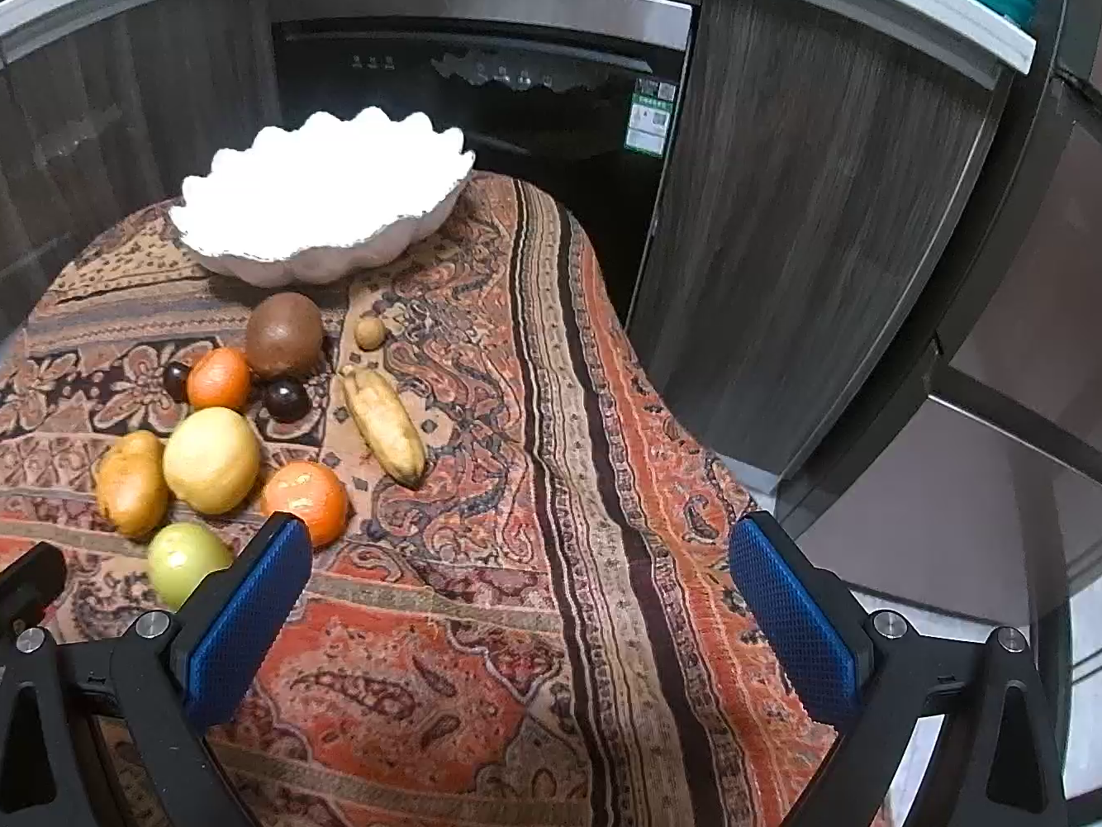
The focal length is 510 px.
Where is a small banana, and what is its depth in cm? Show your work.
Position in the image: (376, 407)
Edges: (363, 436), (406, 412)
Span in the image = √((406 - 363)² + (436 - 412)²) = 49 px
Physical span ≈ 2.9 cm
Distance = focal length · physical span / span in the image = 510 · 2.9 / 49 = 30.2 cm
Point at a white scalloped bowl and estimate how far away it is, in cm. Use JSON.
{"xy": [320, 201], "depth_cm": 46.3}
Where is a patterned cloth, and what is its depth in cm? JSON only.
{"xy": [522, 667], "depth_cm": 19.8}
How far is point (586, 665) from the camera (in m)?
0.200
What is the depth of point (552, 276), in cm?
41.9
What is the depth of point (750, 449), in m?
0.747
